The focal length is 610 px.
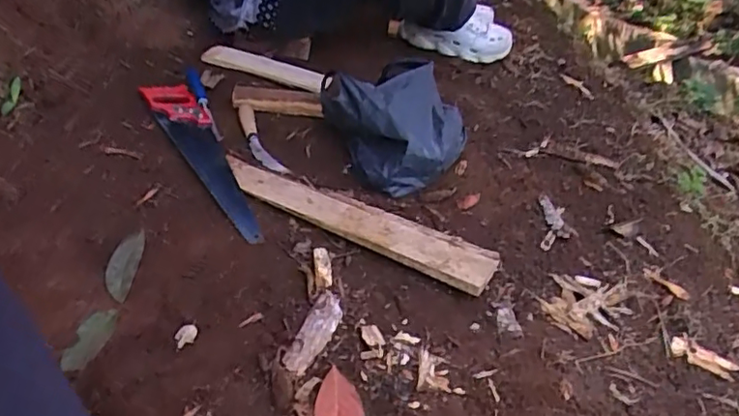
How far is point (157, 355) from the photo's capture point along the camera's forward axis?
0.747 metres

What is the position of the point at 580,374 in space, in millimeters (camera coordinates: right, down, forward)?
(261, 206, 753)

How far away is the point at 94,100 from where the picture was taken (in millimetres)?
1124

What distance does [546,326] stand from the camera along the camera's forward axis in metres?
0.818

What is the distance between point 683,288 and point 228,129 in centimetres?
83.8

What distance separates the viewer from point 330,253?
3.024ft

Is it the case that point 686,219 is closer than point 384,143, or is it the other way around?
point 384,143

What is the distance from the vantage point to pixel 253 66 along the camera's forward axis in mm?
1375

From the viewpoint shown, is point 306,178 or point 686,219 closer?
point 306,178

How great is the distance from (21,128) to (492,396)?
2.729 ft

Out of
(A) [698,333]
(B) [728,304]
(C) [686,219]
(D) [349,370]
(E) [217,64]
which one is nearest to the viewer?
(D) [349,370]

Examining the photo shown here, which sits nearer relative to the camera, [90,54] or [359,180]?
[359,180]

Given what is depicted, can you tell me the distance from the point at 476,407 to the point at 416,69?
2.063ft

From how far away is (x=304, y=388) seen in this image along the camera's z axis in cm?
72.5

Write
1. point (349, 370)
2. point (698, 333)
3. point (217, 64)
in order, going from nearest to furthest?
1. point (349, 370)
2. point (698, 333)
3. point (217, 64)

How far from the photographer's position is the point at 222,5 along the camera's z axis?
1386mm

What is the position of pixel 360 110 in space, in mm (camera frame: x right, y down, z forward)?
(-16, -172, 1076)

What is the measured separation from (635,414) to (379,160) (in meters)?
0.559

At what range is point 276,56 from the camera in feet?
4.562

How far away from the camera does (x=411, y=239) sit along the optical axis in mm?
890

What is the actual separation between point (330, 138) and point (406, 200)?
23.9 centimetres

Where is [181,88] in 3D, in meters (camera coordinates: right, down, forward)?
(-0.372, -0.236, 1.206)

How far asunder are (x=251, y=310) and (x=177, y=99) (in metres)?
0.546
